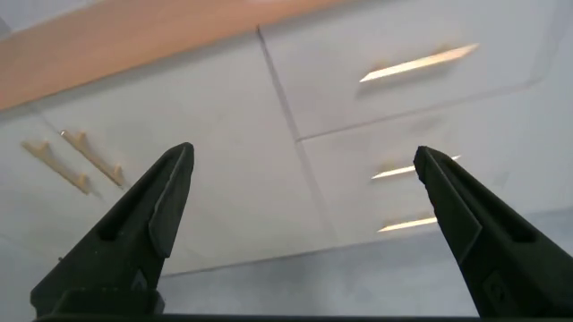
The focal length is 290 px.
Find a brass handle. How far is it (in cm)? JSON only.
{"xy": [112, 171], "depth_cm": 54.5}
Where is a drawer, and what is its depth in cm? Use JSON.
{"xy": [331, 45], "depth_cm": 38.9}
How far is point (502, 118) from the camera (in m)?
0.486
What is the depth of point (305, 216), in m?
0.651
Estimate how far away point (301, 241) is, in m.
0.727
